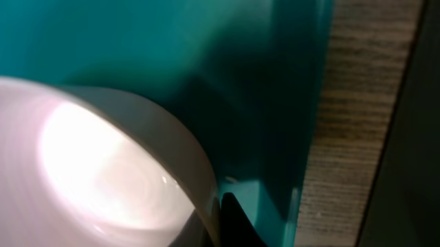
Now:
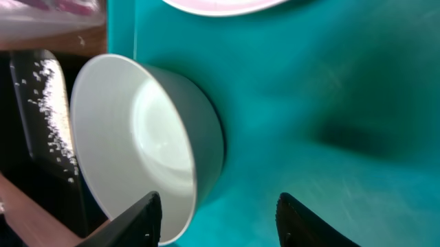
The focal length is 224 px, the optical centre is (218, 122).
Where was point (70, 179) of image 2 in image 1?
out of view
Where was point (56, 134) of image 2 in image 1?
out of view
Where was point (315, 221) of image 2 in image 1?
on the gripper
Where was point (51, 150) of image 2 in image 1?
out of view
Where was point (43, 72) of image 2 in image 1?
out of view
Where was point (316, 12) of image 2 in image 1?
out of view
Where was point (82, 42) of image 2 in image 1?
out of view
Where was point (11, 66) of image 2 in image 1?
out of view
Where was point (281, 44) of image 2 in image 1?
out of view
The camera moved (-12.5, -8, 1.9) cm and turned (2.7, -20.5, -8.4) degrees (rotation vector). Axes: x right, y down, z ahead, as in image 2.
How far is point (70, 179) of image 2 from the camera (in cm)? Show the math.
Match in image 1: out of view, so can't triangulate
Depth ≈ 30.3 cm
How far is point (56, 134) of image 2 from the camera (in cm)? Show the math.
Match in image 1: out of view, so can't triangulate
Depth ≈ 29.5 cm
